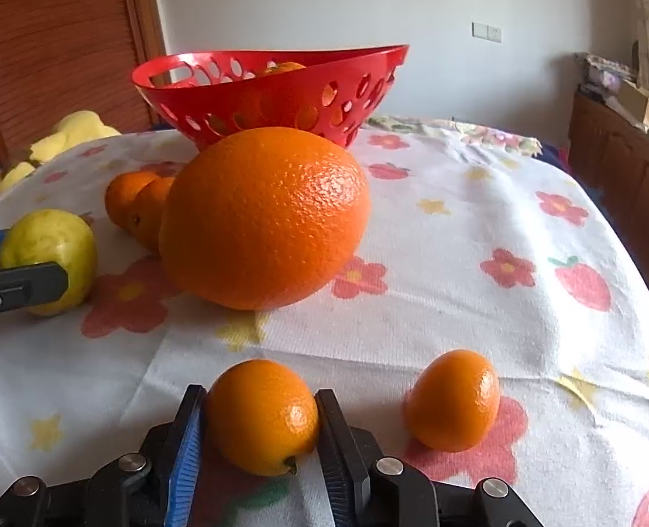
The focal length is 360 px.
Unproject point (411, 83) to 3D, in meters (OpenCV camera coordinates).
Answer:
(0.540, -1.044, 1.874)

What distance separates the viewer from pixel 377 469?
7.4 cm

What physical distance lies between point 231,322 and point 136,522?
0.11 meters

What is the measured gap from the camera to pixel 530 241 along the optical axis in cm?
22.1

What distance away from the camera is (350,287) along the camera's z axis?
0.600ft

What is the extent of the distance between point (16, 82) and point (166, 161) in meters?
0.78

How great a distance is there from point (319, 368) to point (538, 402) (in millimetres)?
99

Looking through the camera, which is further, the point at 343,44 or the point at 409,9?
the point at 343,44

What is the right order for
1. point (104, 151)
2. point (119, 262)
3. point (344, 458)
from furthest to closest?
point (104, 151) → point (119, 262) → point (344, 458)

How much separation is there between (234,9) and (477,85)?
1.47 meters

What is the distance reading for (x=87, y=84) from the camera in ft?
2.83

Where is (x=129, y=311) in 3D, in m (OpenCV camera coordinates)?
(-0.100, 0.024, 0.166)

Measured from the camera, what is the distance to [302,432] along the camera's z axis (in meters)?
0.10

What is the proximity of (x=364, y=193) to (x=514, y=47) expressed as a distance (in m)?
2.15

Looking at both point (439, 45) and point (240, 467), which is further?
point (439, 45)

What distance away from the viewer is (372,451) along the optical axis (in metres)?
0.08

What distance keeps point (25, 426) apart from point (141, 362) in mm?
66

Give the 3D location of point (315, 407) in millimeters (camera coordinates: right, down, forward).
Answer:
(-2, 43, 104)

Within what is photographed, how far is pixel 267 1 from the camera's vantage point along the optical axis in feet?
5.52

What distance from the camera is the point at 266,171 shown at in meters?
0.13

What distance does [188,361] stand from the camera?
144 mm

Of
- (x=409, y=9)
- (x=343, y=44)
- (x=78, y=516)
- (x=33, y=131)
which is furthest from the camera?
(x=343, y=44)

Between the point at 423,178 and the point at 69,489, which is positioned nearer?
the point at 69,489
